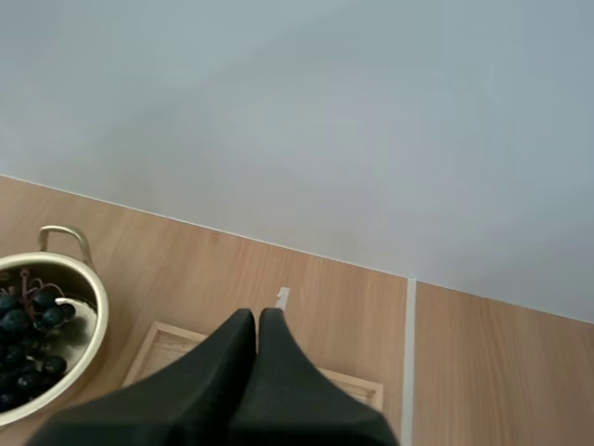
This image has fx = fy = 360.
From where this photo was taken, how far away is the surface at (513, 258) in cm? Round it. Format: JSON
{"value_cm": 41}
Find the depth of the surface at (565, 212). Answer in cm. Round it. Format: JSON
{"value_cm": 34}
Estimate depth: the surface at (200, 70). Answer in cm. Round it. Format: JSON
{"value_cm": 30}
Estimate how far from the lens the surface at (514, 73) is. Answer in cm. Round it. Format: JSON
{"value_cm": 25}
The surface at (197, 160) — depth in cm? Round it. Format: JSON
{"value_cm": 40}
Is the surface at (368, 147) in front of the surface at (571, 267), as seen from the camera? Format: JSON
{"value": true}
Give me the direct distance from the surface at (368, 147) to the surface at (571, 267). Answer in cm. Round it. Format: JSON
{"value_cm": 28}
